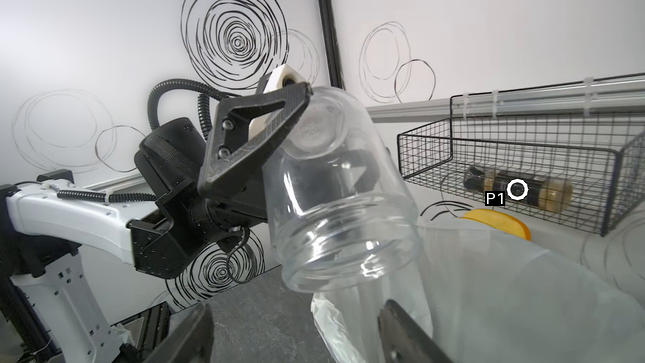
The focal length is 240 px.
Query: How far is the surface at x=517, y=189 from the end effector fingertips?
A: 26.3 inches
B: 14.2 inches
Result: B
